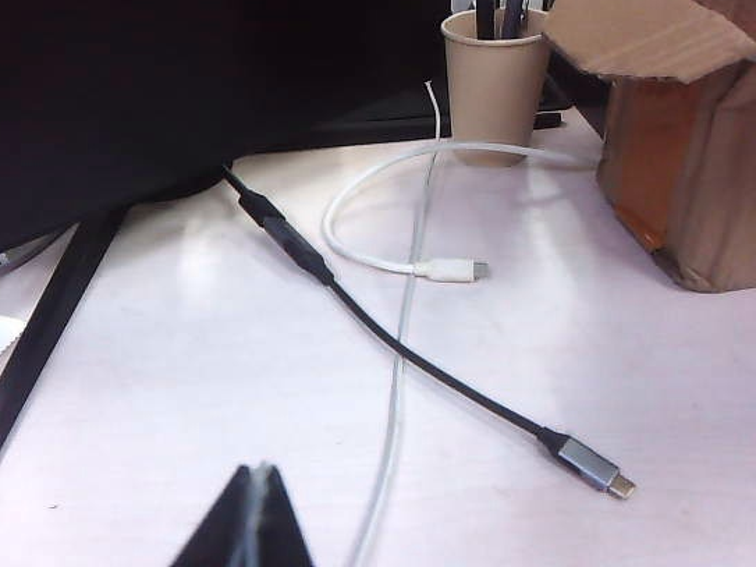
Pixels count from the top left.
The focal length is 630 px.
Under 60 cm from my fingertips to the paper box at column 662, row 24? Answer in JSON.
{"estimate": true}
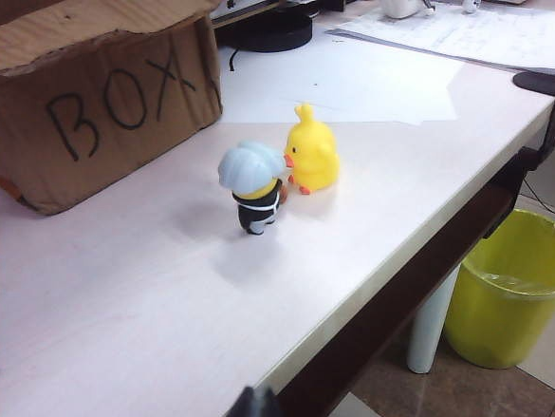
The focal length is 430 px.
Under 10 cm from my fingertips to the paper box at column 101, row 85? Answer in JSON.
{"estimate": false}
